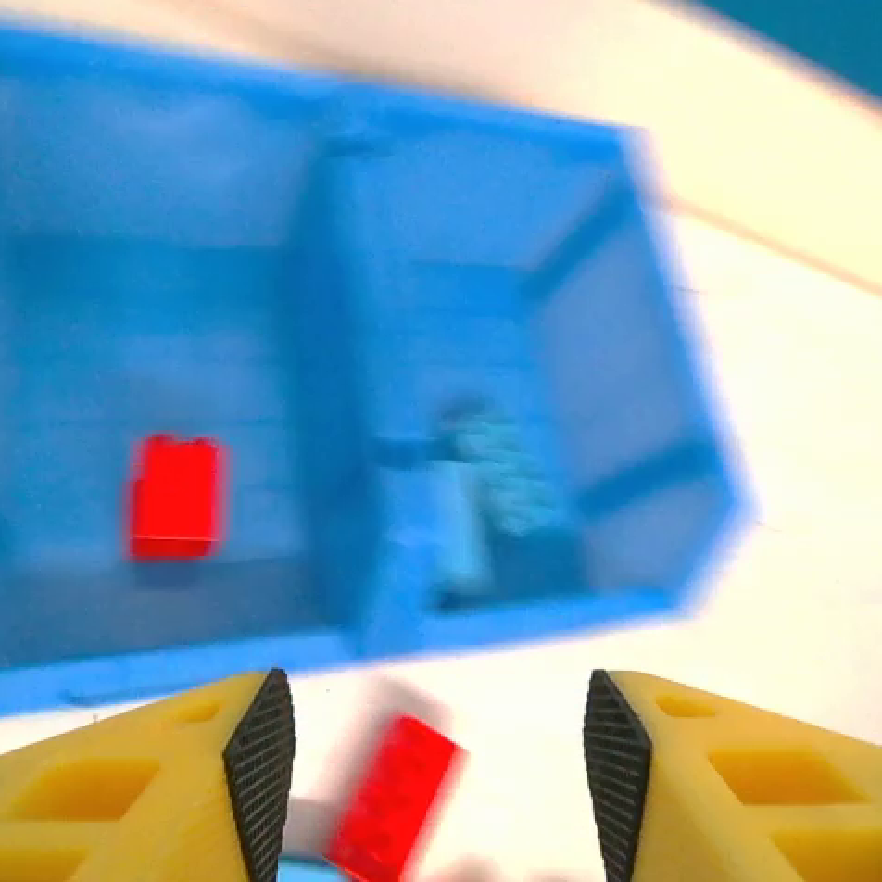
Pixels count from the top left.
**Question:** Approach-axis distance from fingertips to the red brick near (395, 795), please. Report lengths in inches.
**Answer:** 5.5 inches

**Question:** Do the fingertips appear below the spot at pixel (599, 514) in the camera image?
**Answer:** yes

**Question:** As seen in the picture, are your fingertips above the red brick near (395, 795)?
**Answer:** yes

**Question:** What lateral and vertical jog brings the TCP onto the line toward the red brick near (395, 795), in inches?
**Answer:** 0.6 inches left, 7.7 inches down

